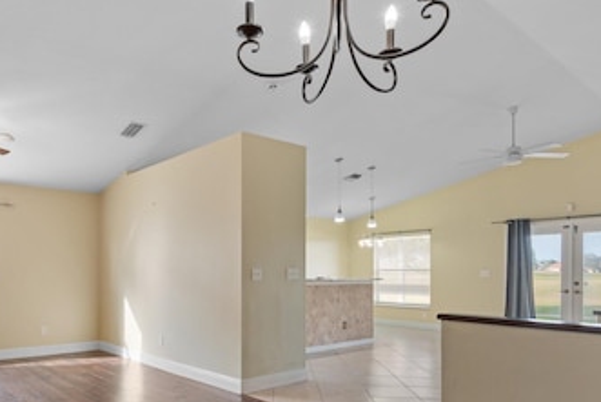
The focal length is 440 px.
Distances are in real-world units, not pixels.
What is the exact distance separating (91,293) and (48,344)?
3.32ft

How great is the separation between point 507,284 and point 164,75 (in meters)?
7.06

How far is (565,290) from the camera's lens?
820 centimetres

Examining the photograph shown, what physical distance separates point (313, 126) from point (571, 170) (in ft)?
15.8

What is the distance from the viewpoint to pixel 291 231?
4.98 meters

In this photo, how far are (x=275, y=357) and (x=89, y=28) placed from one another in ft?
11.5

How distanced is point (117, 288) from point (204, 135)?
2698 mm

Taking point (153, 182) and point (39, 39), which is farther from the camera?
point (153, 182)

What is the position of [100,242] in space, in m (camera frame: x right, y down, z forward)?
(-3.22, 0.66, 6.55)

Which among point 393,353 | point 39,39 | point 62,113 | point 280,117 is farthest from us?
point 393,353

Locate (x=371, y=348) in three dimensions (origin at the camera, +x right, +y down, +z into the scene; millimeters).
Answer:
(1066, 2397, 7125)

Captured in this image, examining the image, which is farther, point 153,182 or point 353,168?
point 353,168

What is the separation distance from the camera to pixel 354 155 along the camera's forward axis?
720 cm

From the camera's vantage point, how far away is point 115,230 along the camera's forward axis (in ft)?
20.4

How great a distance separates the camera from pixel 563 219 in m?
8.28

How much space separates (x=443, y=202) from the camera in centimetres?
970

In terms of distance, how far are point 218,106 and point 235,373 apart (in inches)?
111

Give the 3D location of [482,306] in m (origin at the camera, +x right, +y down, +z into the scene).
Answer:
(3.30, 2.08, 8.94)

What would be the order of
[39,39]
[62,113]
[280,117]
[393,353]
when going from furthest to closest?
[393,353]
[280,117]
[62,113]
[39,39]

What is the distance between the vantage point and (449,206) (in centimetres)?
962

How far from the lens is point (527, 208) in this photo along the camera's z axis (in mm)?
8657

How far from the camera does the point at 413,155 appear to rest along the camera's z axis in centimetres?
758

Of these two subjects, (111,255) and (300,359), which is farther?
(111,255)
